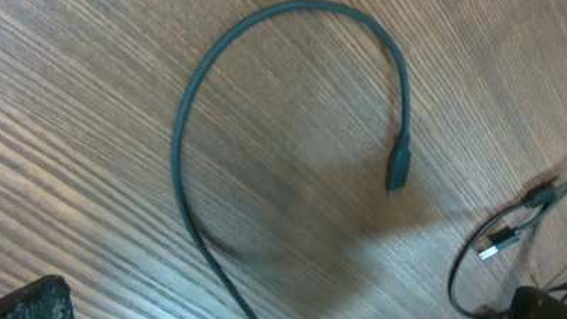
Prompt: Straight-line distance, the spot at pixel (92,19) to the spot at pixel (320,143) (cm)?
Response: 12.1

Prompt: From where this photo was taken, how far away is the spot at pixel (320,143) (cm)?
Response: 23.8

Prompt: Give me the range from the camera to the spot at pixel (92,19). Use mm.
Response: 177

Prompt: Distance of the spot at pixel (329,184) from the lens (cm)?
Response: 25.2

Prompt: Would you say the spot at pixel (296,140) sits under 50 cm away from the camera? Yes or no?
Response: Yes.

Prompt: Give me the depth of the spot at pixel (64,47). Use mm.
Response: 179

